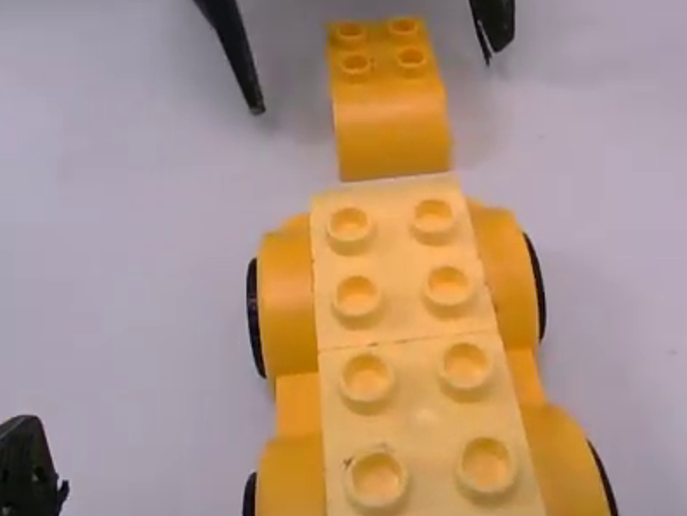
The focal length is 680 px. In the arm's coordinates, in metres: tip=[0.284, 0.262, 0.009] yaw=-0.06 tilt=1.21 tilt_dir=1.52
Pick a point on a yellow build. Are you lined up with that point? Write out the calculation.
Yellow build: pixel (422, 482)
Going straight down, the gripper lands at: (386, 473)
Error right in the picture ≈ 0.005 m
Error up in the picture ≈ -0.001 m
Picture right, in the arm's axes = (cos(yaw), sin(yaw)) = (cos(-0.06), sin(-0.06)) = (0.998, -0.060)
Picture up, in the arm's axes = (-sin(yaw), cos(yaw)) = (0.060, 0.998)
Move = error right · picture right + error up · picture up = 0.005 · (0.998, -0.060) + (-0.001) · (0.060, 0.998) = (0.005, -0.001) m
New position = tip + move = (0.284, 0.262) + (0.005, -0.001) = (0.289, 0.261) m
Distance to move = √(0.005² + (-0.001)²) = 0.005 m
Lined up (within 0.02 m)? 0.005 < 0.02, so yes
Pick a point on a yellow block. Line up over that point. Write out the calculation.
Yellow block: pixel (387, 89)
Going straight down, the gripper lands at: (386, 473)
Error right in the picture ≈ 0.000 m
Error up in the picture ≈ 0.115 m
Picture right, in the arm's axes = (cos(yaw), sin(yaw)) = (cos(-0.06), sin(-0.06)) = (0.998, -0.060)
Picture up, in the arm's axes = (-sin(yaw), cos(yaw)) = (0.060, 0.998)
Move = error right · picture right + error up · picture up = 0.000 · (0.998, -0.060) + 0.115 · (0.060, 0.998) = (0.007, 0.115) m
New position = tip + move = (0.284, 0.262) + (0.007, 0.115) = (0.291, 0.377) m
Distance to move = √(0.007² + 0.115²) = 0.115 m
Lined up already (within 0.02 m)? 0.115 ≥ 0.02, so no
